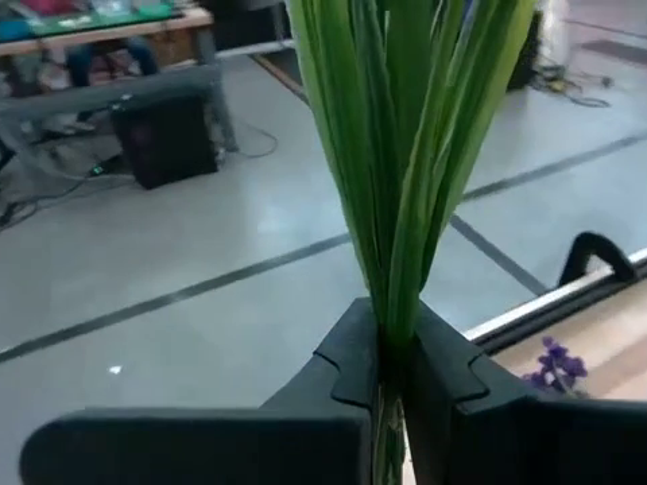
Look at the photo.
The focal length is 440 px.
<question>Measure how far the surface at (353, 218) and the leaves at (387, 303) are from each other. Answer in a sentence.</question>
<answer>I'd say 0.02 m.</answer>
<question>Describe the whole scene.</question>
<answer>A dark two-jawed gripper holds a bundle of long green leaves upright in an indoor space. Behind it is a blurry, shiny pale floor with dark lines, along with a table and a black boxy object at the upper left. A few purple flowers show near a pale surface at the lower right.</answer>
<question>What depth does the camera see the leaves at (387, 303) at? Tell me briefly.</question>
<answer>Somewhere near 0.09 m.</answer>
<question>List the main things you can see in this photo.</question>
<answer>There is a bunch of long green leaves, a dark gripper, some purple flowers, a pale floor with dark lines, a table and a black boxy object.</answer>
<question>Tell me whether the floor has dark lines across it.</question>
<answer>Yes, dark lines run across the pale floor.</answer>
